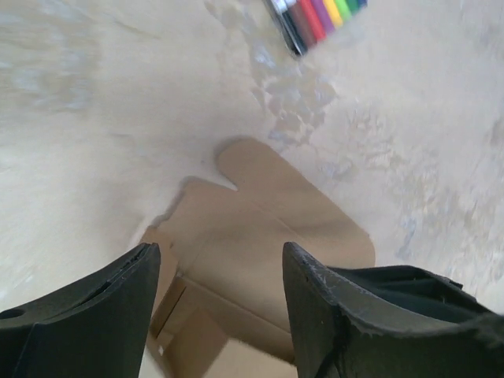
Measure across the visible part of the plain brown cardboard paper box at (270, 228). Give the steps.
Physical size ≈ 15.8 cm
Endpoints: (195, 287), (319, 191)
Size in pixels = sqrt((319 - 195)^2 + (287 - 191)^2) = 157 px
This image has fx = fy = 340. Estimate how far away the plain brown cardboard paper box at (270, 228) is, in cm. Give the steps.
Distance = focal length * physical size / size in pixels = 340 * 15.8 / 157 = 34.2 cm
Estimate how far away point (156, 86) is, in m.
0.264
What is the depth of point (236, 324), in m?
0.324
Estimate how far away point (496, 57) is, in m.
0.461
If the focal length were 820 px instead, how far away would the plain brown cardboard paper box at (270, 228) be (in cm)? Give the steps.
Distance = focal length * physical size / size in pixels = 820 * 15.8 / 157 = 82.5 cm
